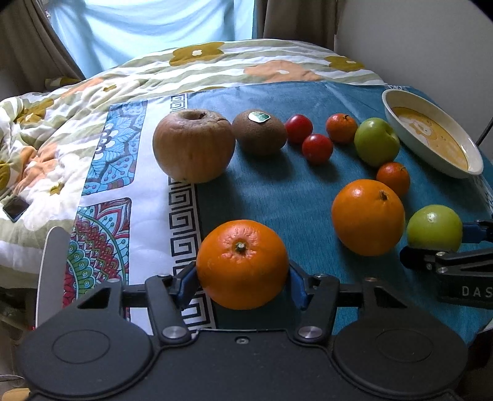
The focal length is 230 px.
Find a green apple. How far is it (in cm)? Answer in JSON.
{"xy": [377, 144], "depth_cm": 19.2}
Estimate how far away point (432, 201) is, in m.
0.19
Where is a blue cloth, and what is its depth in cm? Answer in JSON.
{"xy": [279, 191], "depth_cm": 20.5}
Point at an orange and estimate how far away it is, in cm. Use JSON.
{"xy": [242, 263], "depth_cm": 11.6}
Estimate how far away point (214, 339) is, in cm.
6.0
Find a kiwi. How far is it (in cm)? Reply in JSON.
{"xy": [264, 138], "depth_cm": 20.7}
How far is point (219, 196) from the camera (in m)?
0.20
